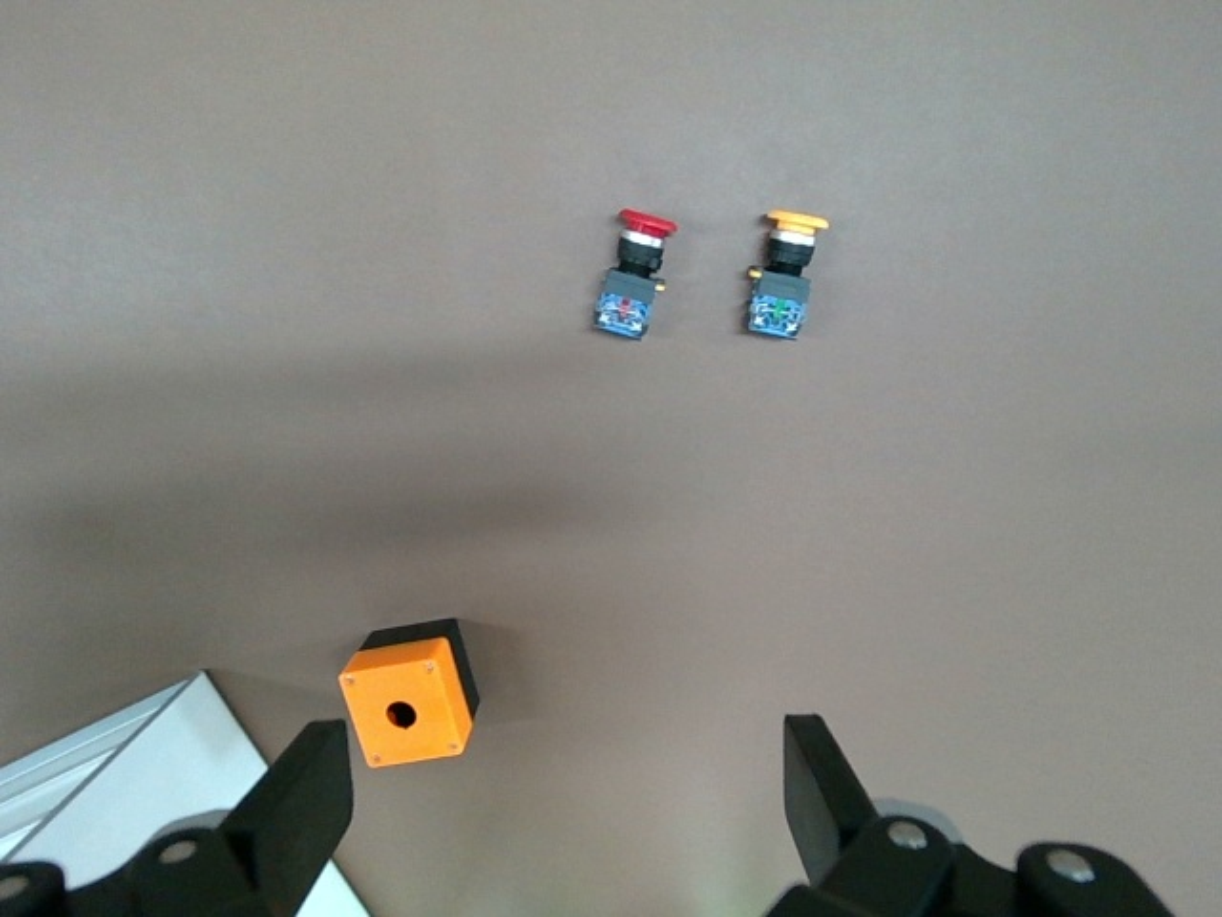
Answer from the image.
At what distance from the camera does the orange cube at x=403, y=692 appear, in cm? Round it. approx. 51 cm
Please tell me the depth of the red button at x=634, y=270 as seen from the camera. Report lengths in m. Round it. approx. 0.47 m
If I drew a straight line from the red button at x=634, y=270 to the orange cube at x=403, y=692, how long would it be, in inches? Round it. approx. 13 in
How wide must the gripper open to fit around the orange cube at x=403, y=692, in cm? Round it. approx. 9 cm
